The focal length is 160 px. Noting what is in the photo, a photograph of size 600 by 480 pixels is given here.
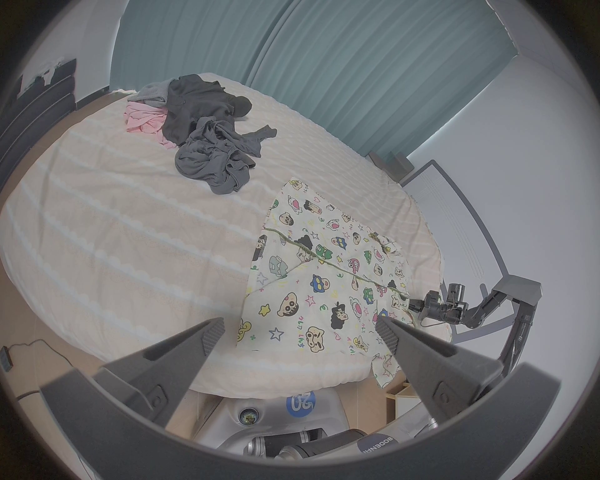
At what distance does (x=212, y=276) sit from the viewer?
0.250m

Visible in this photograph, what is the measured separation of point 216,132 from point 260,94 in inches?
32.80

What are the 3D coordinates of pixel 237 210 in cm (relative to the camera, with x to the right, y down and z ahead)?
(-13.7, -6.6, 34.3)

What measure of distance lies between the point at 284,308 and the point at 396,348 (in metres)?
0.243

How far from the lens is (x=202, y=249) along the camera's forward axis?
0.859 feet

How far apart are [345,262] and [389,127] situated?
1.651 metres

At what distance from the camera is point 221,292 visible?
0.804 ft

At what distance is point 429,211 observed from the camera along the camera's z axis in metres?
1.106

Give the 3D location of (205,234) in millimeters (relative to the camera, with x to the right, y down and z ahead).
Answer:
(-177, -11, 278)

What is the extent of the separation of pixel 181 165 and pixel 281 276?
32.5 centimetres

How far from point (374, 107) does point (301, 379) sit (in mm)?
1825

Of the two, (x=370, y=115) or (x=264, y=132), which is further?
(x=370, y=115)

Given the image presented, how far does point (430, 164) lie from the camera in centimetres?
118.3

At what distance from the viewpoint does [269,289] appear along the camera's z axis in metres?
0.290

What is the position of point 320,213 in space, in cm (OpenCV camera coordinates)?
(6.2, -8.1, 48.3)

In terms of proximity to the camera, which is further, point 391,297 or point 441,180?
point 441,180

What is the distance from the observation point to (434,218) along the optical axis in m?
1.047

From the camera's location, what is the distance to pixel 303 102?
44.85 inches

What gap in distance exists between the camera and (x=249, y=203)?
0.369 metres

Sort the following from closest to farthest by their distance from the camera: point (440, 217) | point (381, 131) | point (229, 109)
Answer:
1. point (229, 109)
2. point (440, 217)
3. point (381, 131)

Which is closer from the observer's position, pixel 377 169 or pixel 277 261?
pixel 277 261

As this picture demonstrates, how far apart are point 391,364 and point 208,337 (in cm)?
48.4

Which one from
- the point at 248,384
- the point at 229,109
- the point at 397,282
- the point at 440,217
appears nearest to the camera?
the point at 248,384
